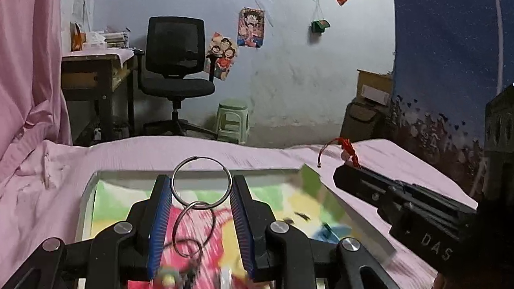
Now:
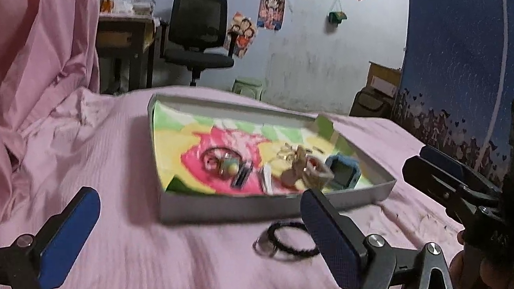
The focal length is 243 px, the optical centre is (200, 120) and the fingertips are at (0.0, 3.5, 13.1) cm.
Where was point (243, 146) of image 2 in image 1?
[201, 233]
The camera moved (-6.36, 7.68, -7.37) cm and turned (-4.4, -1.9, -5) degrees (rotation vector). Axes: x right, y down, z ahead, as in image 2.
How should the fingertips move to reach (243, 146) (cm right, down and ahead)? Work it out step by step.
Same point in image 1: (201, 233)
Lens distortion: too large to triangulate
Estimated depth ≈ 35.6 cm
Right of the camera = (x - centre x) * depth / focal length = (243 - 200) * 35.6 / 243 = 6.3 cm
Down from the camera = (y - centre y) * depth / focal length = (146 - 120) * 35.6 / 243 = 3.8 cm
Offset = (right, down, depth) - fingertips = (6.3, 3.8, 35.6) - (0.0, 3.5, 13.1) = (6.3, 0.3, 22.5) cm
Between the fingers? no
